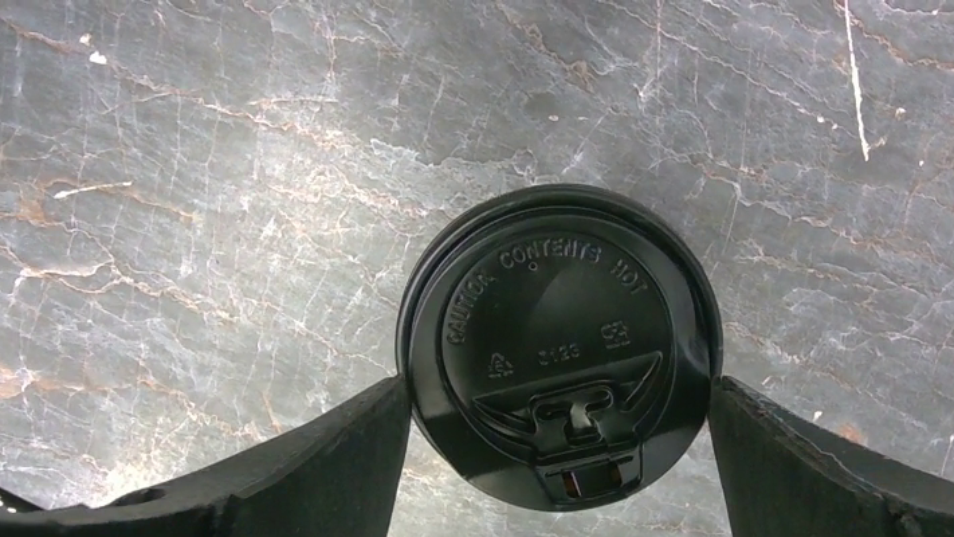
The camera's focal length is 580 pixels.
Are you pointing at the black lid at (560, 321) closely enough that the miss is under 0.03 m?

Yes

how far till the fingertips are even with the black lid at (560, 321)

0.4 in

